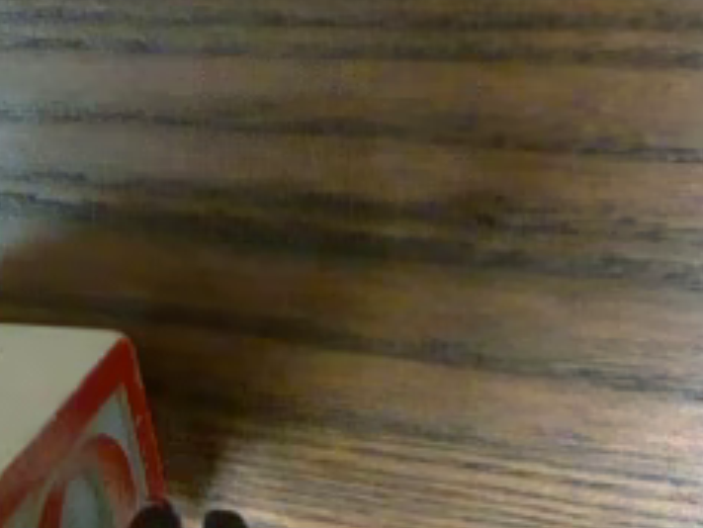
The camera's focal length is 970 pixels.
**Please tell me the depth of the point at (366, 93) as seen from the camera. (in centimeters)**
In this image, the depth of the point at (366, 93) is roughly 7.9 centimeters.

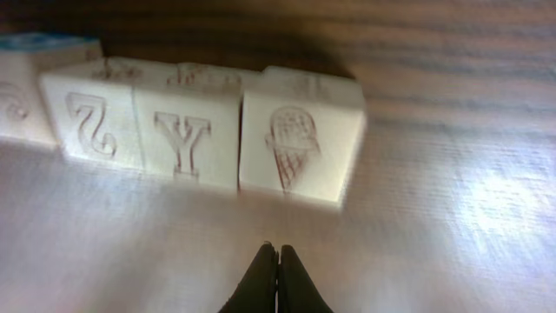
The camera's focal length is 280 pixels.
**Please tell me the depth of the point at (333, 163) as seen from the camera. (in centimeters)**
In this image, the depth of the point at (333, 163) is roughly 7.6 centimeters.

